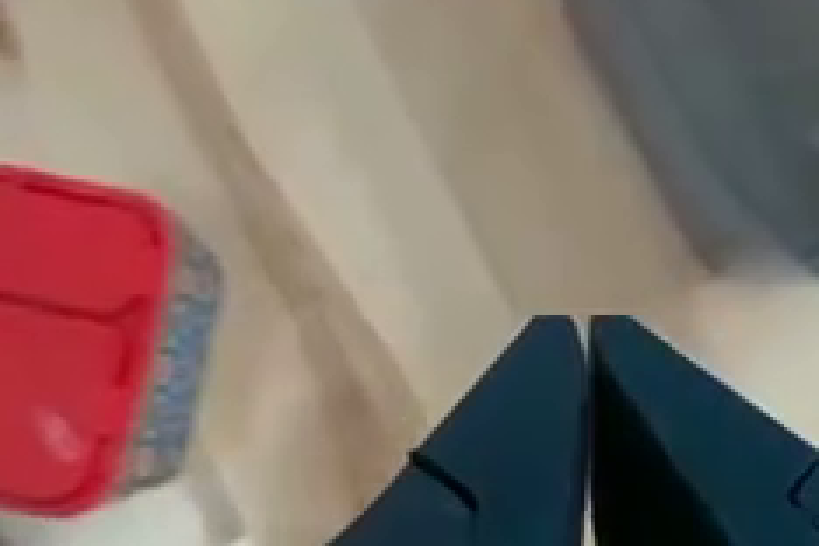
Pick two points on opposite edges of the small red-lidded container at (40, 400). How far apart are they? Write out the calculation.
Actual size ≈ 6.4 cm
Edge pixels: (17, 509), (87, 184)
Apparent size = √((87 - 17)² + (509 - 184)²) = 332 px
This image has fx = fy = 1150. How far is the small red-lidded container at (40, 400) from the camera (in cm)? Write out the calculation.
Depth = focal length × actual size / apparent size = 1150 × 6.4 / 332 = 22.2 cm
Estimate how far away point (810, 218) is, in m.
0.326
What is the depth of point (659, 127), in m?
0.328
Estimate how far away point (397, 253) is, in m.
0.315
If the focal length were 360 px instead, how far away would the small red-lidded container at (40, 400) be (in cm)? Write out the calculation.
Depth = focal length × actual size / apparent size = 360 × 6.4 / 332 = 6.9 cm
